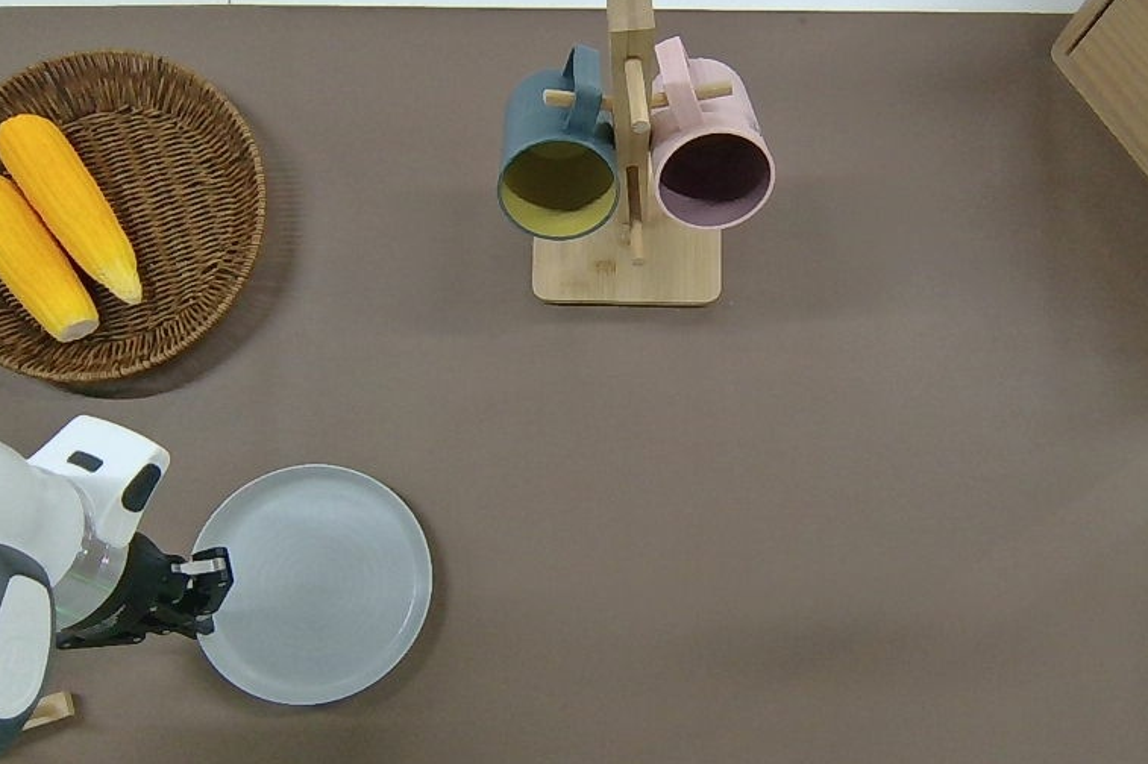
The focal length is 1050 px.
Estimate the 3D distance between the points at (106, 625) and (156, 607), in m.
0.05
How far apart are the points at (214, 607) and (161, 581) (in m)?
0.08
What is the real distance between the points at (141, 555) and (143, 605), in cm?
3.3
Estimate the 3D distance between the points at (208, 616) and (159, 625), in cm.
4.0
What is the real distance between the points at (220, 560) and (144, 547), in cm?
6.4
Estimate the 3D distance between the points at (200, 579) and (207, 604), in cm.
3.0
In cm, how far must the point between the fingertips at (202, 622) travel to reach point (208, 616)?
2.9
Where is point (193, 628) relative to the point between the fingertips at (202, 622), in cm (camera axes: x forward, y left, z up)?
-2.9, -0.6, 0.2
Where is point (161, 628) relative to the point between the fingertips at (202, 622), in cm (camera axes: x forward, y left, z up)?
-5.3, 0.6, 0.7
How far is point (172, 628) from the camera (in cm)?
76.6
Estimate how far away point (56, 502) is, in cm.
58.6
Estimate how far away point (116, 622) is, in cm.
66.6
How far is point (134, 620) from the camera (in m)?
0.68
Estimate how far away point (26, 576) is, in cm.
52.9
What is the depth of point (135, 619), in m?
0.68
